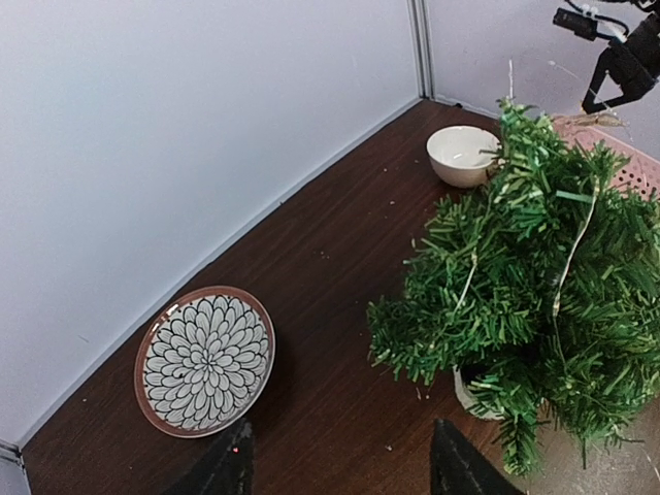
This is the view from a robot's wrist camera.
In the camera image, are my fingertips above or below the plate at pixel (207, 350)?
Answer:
below
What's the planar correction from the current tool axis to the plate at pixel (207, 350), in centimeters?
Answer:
left: 17.6 centimeters; down: 19.6 centimeters
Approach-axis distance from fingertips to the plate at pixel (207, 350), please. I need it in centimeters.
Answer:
~26.9 centimeters
